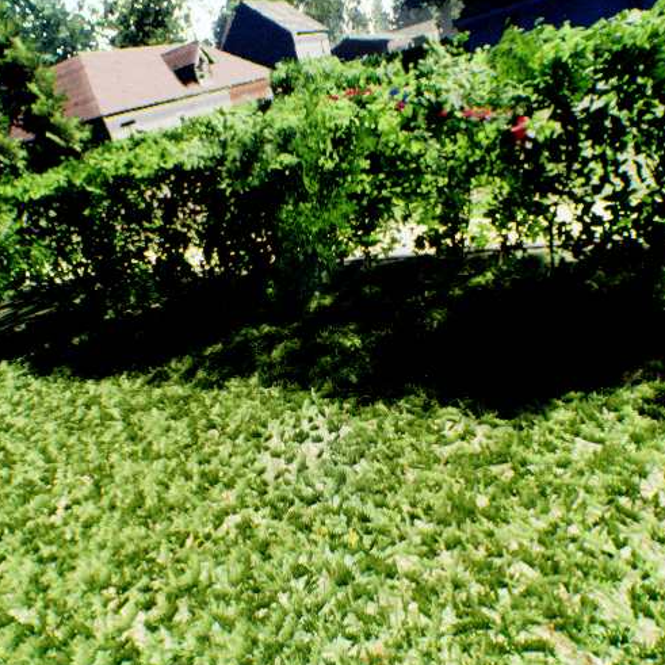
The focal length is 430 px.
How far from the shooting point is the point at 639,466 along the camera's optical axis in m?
2.13

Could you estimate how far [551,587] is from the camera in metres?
1.70

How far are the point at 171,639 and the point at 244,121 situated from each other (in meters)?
3.86

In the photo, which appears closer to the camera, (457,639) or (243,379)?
(457,639)

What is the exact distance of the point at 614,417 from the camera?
2381 mm

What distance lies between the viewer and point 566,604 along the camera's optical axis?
5.42 feet

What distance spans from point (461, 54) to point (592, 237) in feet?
209

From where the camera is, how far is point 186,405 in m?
3.44

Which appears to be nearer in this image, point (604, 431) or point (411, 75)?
point (604, 431)

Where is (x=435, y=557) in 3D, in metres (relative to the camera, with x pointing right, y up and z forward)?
(0.47, -1.05, 1.98)

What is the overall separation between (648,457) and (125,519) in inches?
111

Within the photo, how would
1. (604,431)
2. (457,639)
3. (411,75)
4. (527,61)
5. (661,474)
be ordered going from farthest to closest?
1. (411,75)
2. (527,61)
3. (604,431)
4. (661,474)
5. (457,639)

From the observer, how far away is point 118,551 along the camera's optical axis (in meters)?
2.32

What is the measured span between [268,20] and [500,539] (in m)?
61.0

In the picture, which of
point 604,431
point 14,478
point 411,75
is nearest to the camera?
point 604,431

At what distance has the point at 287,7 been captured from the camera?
58014mm

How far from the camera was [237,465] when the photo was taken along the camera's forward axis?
2.71 metres

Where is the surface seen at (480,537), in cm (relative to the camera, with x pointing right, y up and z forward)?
(67, -94, 196)

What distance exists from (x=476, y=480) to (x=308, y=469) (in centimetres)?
94

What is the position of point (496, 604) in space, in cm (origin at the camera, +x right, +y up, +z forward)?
(66, -110, 172)

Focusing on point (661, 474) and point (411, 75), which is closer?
point (661, 474)

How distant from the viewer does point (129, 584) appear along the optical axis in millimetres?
2145

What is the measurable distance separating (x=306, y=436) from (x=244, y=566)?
946mm
